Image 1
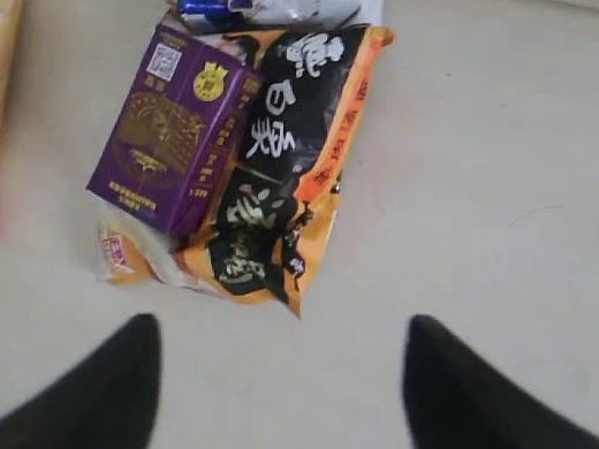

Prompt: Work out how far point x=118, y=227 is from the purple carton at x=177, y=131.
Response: 2.6 inches

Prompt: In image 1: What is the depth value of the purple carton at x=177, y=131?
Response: 9.9 inches

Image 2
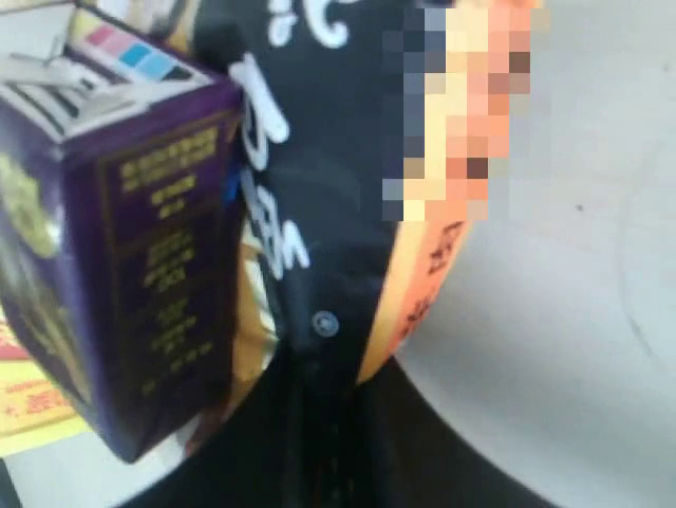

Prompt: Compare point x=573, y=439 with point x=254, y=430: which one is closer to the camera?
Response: point x=254, y=430

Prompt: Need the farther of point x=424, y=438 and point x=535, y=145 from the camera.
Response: point x=535, y=145

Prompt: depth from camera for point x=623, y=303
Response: 3.8 inches

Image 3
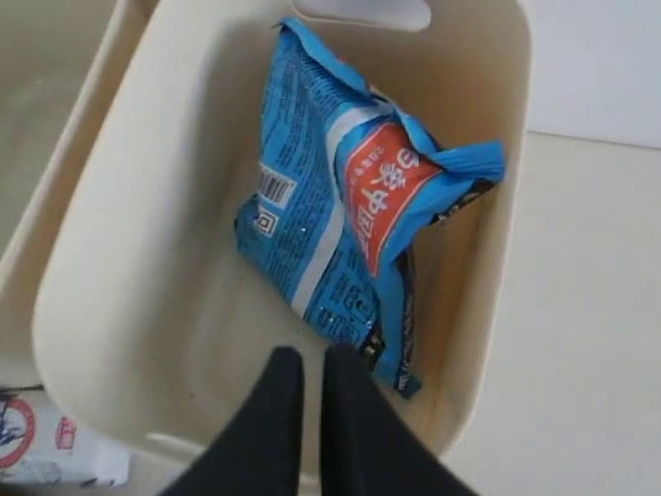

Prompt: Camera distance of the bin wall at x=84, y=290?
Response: 10.6 inches

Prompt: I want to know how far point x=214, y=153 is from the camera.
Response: 14.6 inches

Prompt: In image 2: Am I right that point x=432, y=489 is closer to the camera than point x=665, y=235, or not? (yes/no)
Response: yes

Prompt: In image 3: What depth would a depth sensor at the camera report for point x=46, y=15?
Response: 15.6 inches

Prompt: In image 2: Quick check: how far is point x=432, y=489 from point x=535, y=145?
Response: 2.7 inches

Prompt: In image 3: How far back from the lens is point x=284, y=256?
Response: 13.0 inches

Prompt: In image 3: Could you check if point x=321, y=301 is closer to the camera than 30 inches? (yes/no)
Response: yes

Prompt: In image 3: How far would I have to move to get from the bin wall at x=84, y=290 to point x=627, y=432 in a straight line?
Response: 11.2 inches

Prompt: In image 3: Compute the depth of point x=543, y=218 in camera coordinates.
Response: 14.9 inches

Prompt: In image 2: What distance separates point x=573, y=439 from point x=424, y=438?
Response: 1.8 inches

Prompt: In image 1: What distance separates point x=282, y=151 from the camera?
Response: 10.2 inches

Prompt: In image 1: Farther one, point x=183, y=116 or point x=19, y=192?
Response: point x=19, y=192

